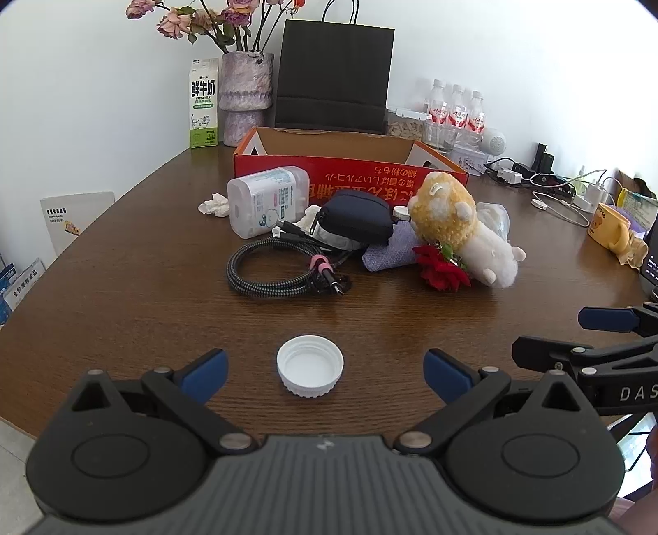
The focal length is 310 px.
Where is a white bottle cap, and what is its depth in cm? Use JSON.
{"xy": [309, 363], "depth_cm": 19.0}
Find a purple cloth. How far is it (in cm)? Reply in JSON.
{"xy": [394, 255], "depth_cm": 29.5}
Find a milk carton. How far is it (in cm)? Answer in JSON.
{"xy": [204, 73], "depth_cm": 58.0}
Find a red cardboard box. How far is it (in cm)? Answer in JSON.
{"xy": [389, 168], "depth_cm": 38.0}
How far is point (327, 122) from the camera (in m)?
0.66
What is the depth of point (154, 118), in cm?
71.0
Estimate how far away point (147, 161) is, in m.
0.79
